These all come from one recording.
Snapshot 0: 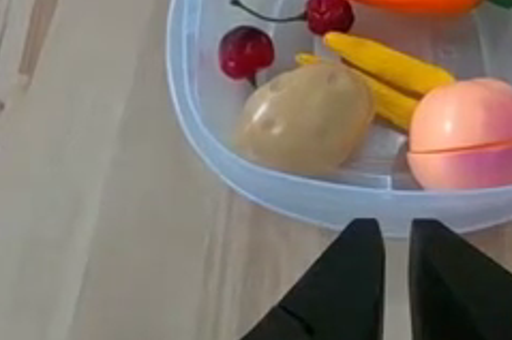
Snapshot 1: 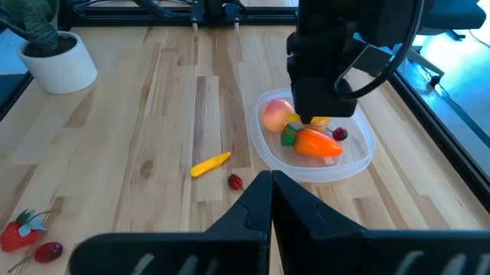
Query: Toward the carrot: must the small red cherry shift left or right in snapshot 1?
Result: Right.
